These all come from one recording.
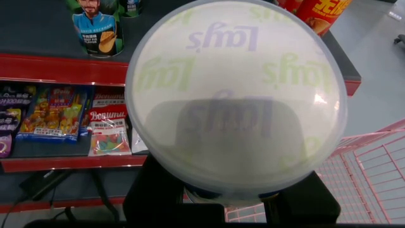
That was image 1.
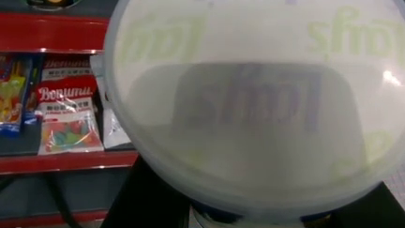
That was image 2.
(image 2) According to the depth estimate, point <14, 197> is 968 millimeters from the camera.
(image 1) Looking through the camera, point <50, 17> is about 355 millimeters away.
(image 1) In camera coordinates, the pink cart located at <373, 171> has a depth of 1360 millimeters.
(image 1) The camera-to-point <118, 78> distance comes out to 341 millimeters.
